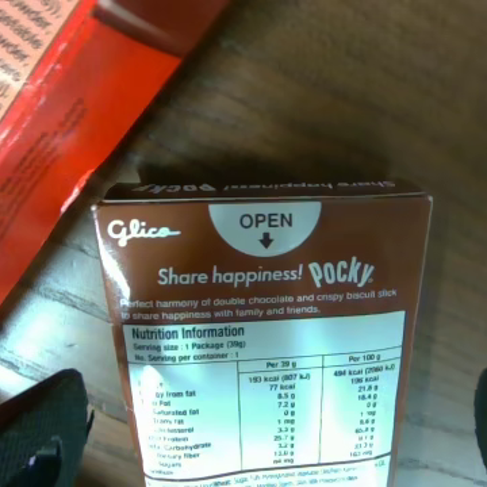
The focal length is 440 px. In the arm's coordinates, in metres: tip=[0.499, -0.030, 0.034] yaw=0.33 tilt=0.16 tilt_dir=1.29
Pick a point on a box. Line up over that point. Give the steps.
Box: at (261, 272)
Spot straight below the gripper: (268, 364)
Error right in the picture ≈ -0.002 m
Error up in the picture ≈ 0.024 m
Picture right, in the arm's axes = (cos(yaw), sin(yaw)) = (cos(0.33), sin(0.33)) = (0.946, 0.324)
Picture up, in the arm's axes = (-sin(yaw), cos(yaw)) = (-0.324, 0.946)
Move = error right × picture right + error up × picture up = -0.002 × (0.946, 0.324) + 0.024 × (-0.324, 0.946) = (-0.010, 0.022) m
Goal = tip + move = (0.499, -0.030) + (-0.010, 0.022) = (0.489, -0.008) m
Distance to move = √((-0.010)² + 0.022²) = 0.024 m
Lined up before the move (within 0.02 m)? 0.024 ≥ 0.02, so no
